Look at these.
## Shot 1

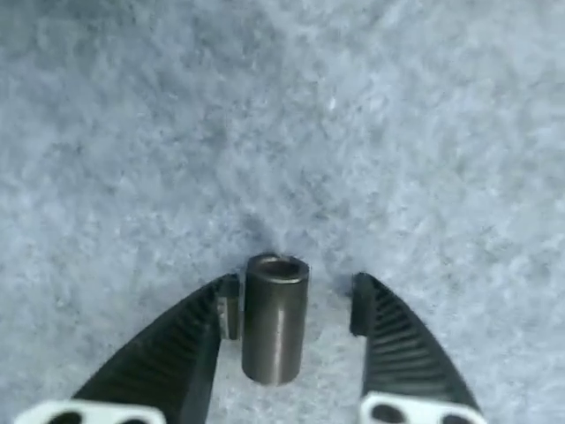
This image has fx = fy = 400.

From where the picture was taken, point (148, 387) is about 80 mm away.
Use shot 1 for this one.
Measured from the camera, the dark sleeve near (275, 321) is 106 mm away.
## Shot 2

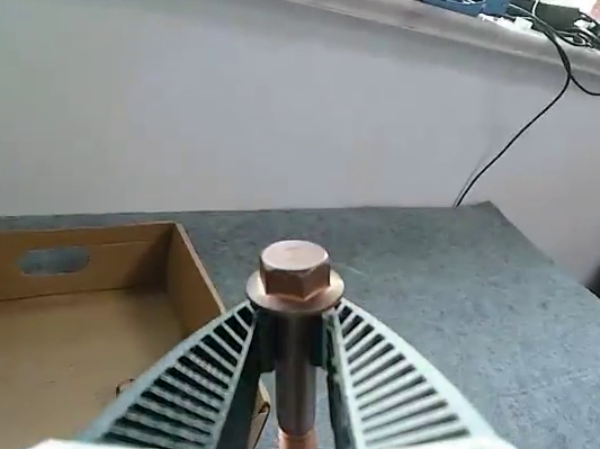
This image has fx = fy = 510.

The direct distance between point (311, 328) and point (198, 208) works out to 490 mm.
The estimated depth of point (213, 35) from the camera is 466 mm.
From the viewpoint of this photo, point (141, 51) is 444 mm away.
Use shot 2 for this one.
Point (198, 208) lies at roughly 584 mm from the camera.
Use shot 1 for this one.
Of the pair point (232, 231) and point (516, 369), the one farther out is point (516, 369).
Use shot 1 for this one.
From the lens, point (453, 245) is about 124 mm away.
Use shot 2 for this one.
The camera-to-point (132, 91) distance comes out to 464 mm.
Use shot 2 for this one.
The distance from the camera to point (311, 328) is 110 mm.
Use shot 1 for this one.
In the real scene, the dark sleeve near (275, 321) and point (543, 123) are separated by 94 mm, point to point.
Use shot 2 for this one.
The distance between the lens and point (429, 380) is 90 mm.
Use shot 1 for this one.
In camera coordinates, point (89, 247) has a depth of 113 mm.
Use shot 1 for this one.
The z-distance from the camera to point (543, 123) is 115 mm.
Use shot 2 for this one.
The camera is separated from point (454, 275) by 588 mm.
